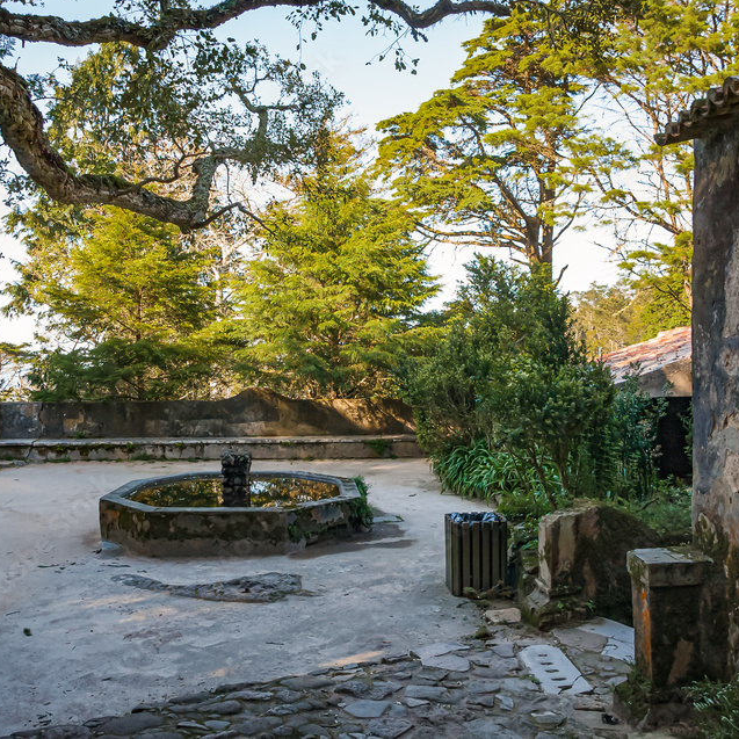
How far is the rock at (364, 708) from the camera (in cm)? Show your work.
Edges: (344, 707), (387, 709)
Actual size ≈ 23.4 cm
Size in pixels = √((387 - 344)² + (709 - 707)²) = 43 px
Focal length ≈ 700 px
Depth = focal length · actual size / size in pixels = 700 · 23.4 / 43 = 380.9 cm
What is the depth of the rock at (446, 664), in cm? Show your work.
Edges: (421, 658), (470, 668)
Actual size ≈ 31.1 cm
Size in pixels = √((470 - 421)² + (668 - 658)²) = 50 px
Depth = focal length · actual size / size in pixels = 700 · 31.1 / 50 = 435.4 cm
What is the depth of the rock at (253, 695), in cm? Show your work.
Edges: (227, 695), (273, 695)
Actual size ≈ 26.0 cm
Size in pixels = 273 - 227 = 46 px
Depth = focal length · actual size / size in pixels = 700 · 26.0 / 46 = 395.7 cm
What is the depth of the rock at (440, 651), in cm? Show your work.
Edges: (417, 657), (467, 645)
Actual size ≈ 34.0 cm
Size in pixels = √((467 - 417)² + (657 - 645)²) = 51 px
Depth = focal length · actual size / size in pixels = 700 · 34.0 / 51 = 466.7 cm
